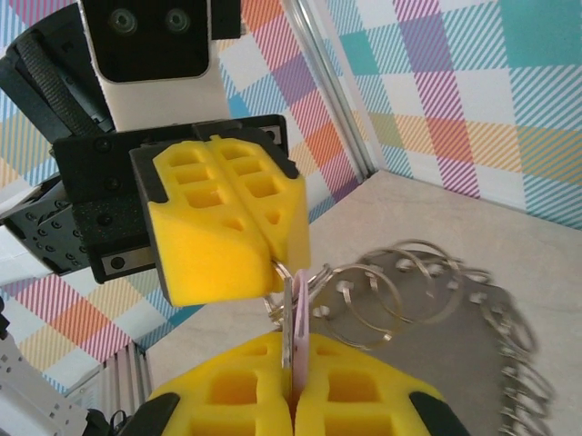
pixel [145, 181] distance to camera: 107 mm.
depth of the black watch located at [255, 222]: Not found.
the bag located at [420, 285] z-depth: Not in the image.
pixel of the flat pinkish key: [296, 332]
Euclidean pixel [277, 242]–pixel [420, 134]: 696 mm.
